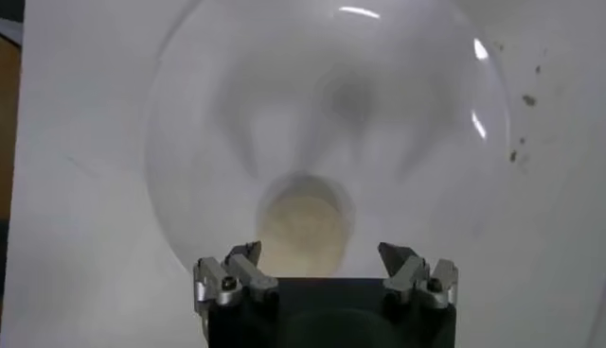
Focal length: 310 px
So which is further, the plate near (218, 123) or pixel (424, 303)? Tell me briefly. Answer: Looks like the plate near (218, 123).
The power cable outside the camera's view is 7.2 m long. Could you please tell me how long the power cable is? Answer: The power cable is 7.2 m long.
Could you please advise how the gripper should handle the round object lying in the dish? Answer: Centre the open jaws over the round object, close them gently on its sides, and lift it slowly without pressing on the dish.
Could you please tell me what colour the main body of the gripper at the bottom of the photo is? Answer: The main body of the gripper is black.
Tell me how far into the scene the spot near (301, 227) sits, measured from the camera. Tell me briefly. Answer: Maybe 295 millimetres.
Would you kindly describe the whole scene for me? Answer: A shiny, round dish sits on a pale surface, with a round beige object resting in it. A gripper with two open jaws reaches in from the bottom edge, and a few small brown specks lie on the surface to the right.
